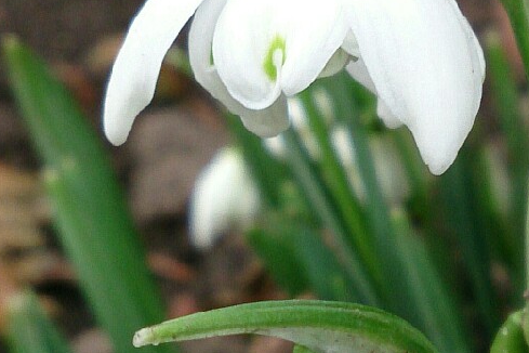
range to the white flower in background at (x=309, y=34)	13.1 centimetres.
